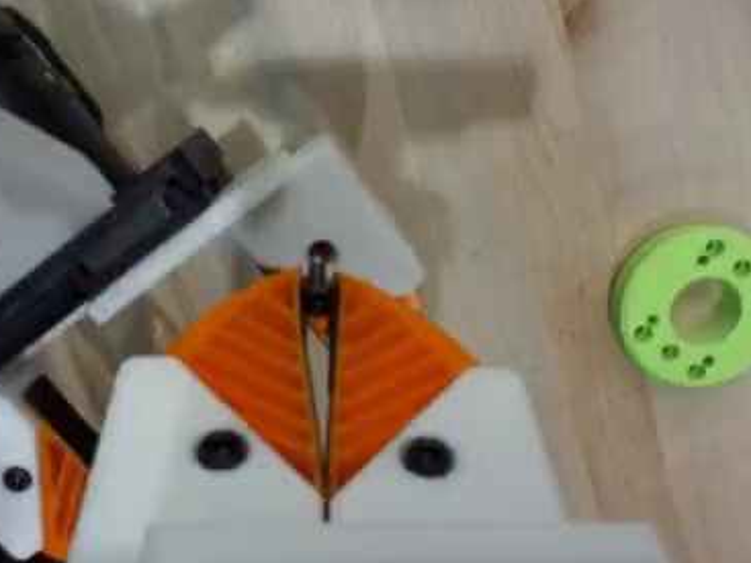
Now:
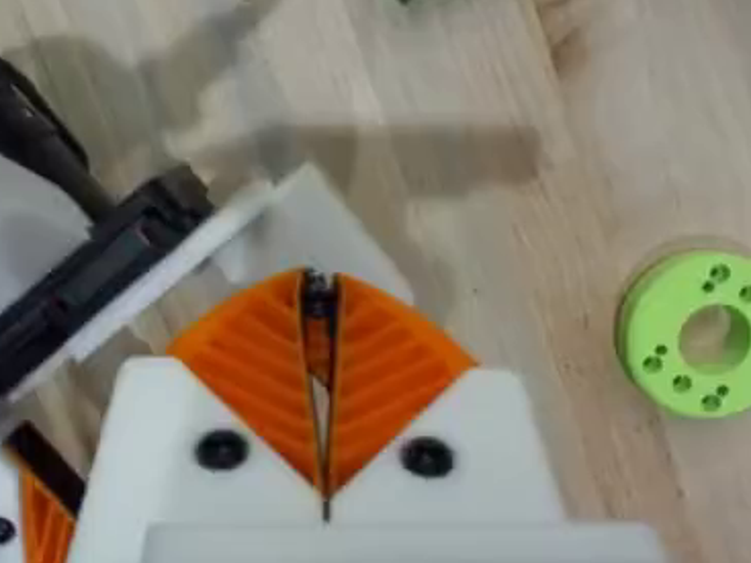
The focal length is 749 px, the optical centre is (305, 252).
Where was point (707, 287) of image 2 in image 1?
[701, 260]
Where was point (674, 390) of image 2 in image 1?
[662, 358]
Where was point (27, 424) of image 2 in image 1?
[43, 378]
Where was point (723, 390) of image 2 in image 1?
[709, 360]
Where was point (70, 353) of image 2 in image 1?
[89, 313]
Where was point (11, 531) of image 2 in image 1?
[27, 480]
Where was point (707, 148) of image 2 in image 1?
[712, 122]
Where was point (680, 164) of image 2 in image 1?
[684, 137]
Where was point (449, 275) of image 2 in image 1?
[450, 237]
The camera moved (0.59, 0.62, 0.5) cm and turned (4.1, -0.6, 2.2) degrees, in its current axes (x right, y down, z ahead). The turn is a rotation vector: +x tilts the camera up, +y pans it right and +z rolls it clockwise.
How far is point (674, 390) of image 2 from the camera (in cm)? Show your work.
Same point in image 1: (662, 358)
Lens distortion: small
Without the rotation = (662, 358) rotated by (-4.1, 0.6, -2.2) degrees = (681, 400)
Shift in y = 400 - 390 = 10 px
Pixels from centre = 400 - 252 = 148 px
Depth = (focal length * move down - pixels from centre * move ahead) / shift = (749 * 0.62 - 148 * 0.5) / 10 = (464.38 - 74) / 10 = 390.38 / 10 = 39.0 cm
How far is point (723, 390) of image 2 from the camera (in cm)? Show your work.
Same point in image 1: (709, 360)
Lens distortion: small
Without the rotation = (709, 360) rotated by (-4.1, 0.6, -2.2) degrees = (729, 400)
Shift in y = 400 - 390 = 10 px
Pixels from centre = 400 - 252 = 148 px
Depth = (focal length * move down - pixels from centre * move ahead) / shift = (749 * 0.62 - 148 * 0.5) / 10 = (464.38 - 74) / 10 = 390.38 / 10 = 39.0 cm
